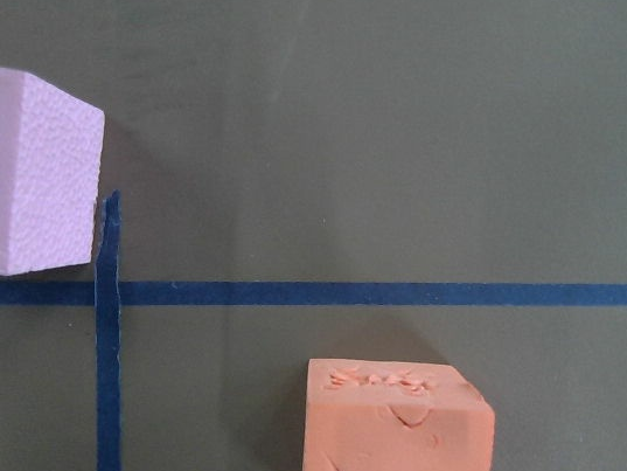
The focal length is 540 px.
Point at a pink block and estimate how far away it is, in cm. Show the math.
Pixel: (50, 131)
Edges: (51, 85), (51, 267)
Size in pixels = 267 - 85 = 182 px
Real size ≈ 5.9 cm
Distance = focal length * real size / size in pixels = 540 * 5.9 / 182 = 17.5 cm
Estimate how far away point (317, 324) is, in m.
0.227
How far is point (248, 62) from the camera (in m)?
0.219
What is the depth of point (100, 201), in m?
0.215
